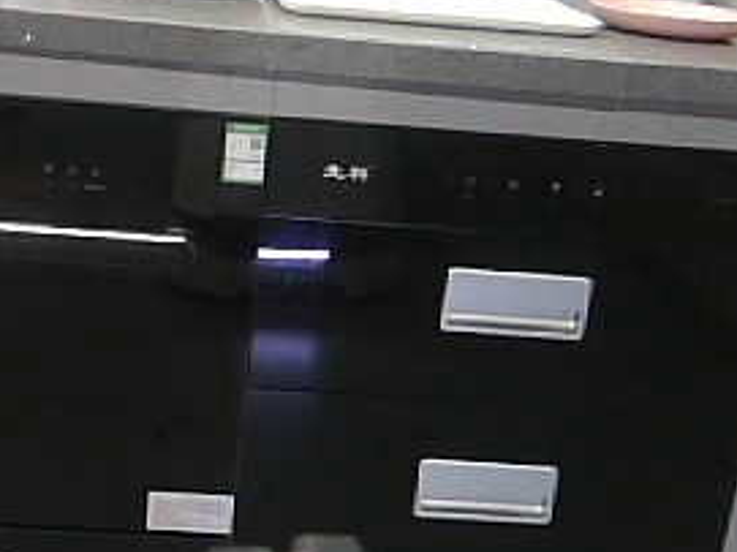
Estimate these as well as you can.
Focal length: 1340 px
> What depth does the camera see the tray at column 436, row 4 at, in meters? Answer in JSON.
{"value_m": 1.637}
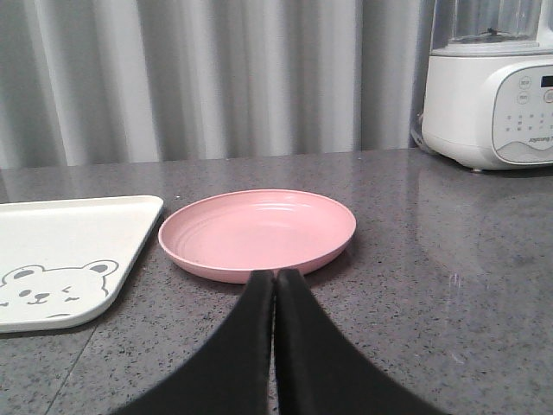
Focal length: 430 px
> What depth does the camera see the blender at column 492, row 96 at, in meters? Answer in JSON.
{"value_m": 0.563}
